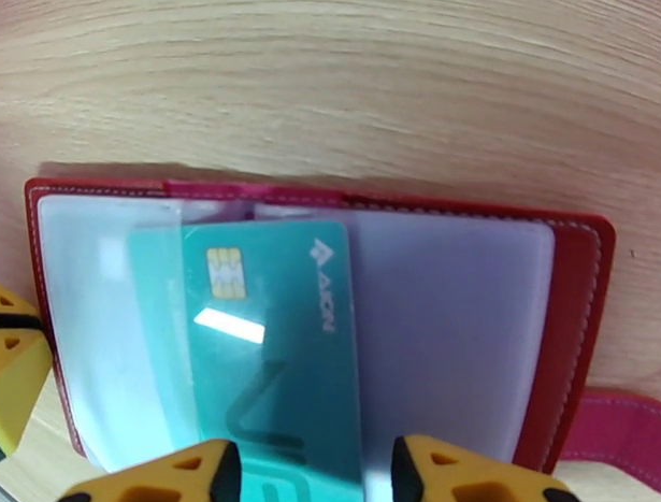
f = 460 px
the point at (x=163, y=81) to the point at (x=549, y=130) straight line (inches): 3.5
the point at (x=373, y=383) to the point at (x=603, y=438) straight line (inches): 2.5
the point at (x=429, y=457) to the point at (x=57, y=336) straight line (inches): 4.4
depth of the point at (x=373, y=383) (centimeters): 9.4
